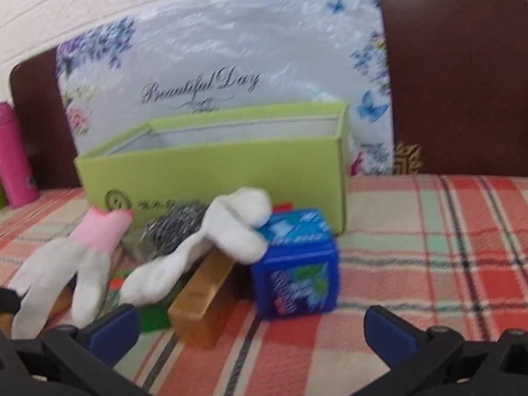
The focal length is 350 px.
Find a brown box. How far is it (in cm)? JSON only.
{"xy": [200, 311], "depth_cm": 20.6}
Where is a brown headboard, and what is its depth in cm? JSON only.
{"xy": [463, 44], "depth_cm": 31.4}
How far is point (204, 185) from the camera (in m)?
0.32
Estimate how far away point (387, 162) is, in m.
0.41
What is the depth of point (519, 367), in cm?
6.6
